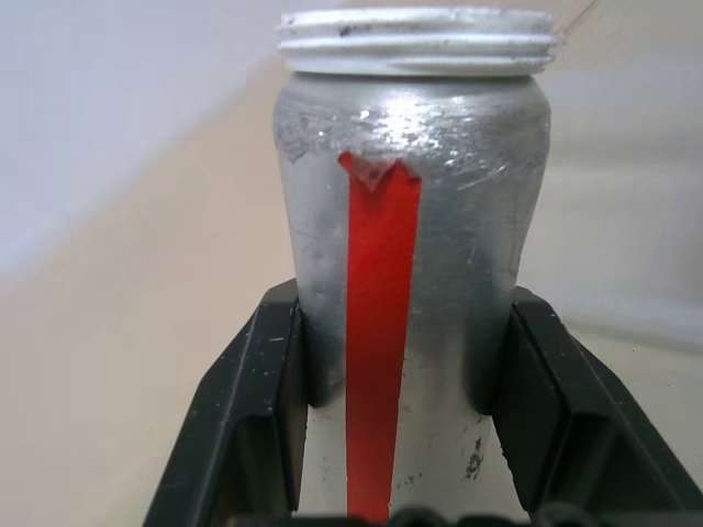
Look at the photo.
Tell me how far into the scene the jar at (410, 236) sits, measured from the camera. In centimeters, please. 6.1 cm.
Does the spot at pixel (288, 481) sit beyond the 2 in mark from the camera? Yes.
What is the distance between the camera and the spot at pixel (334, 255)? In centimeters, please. 6.5 cm.
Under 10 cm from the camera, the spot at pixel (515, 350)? Yes.
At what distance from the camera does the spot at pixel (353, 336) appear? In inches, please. 2.7 in.
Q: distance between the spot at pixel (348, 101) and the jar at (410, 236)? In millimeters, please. 21 mm.
